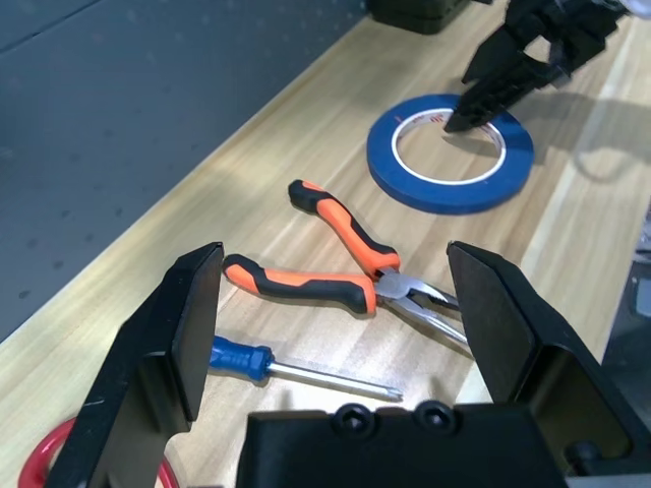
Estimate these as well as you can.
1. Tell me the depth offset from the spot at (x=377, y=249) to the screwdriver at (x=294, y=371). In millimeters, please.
-39 mm.
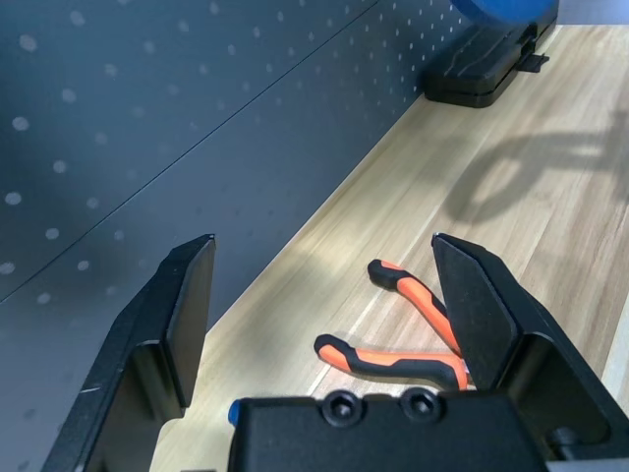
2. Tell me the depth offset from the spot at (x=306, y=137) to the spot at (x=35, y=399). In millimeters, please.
-120 mm.
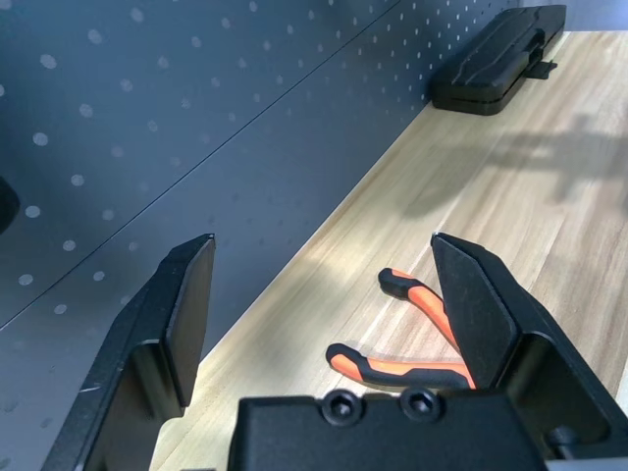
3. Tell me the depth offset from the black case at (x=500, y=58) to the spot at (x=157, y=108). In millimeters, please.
-253 mm.
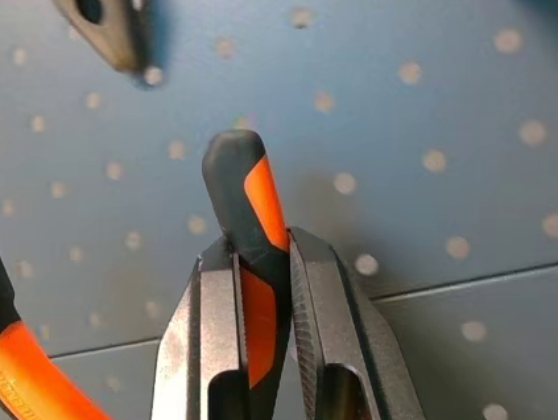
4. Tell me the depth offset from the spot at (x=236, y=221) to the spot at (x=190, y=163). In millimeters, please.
54 mm.
